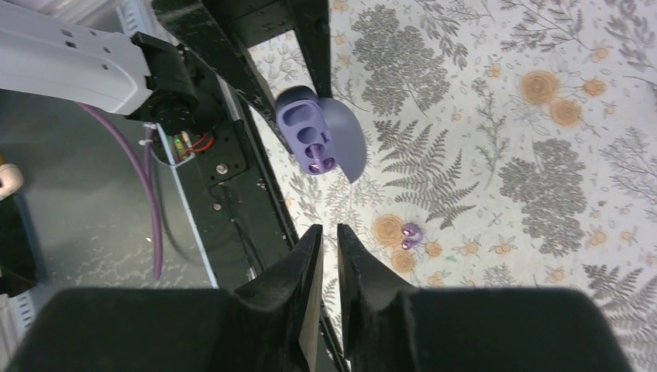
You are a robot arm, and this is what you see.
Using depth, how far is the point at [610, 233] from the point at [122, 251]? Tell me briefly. Straight line: 64.3cm.
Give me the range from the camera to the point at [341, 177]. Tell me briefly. 43.3cm, roughly.
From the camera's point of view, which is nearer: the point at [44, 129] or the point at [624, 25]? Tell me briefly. It looks like the point at [624, 25] is nearer.
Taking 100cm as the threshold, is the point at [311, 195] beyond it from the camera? no
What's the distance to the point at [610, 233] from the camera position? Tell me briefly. Somewhere near 35.9cm.
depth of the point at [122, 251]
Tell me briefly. The depth is 51.0cm.
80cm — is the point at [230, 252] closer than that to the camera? yes
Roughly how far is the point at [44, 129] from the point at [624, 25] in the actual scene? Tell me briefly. 82.9cm or so.
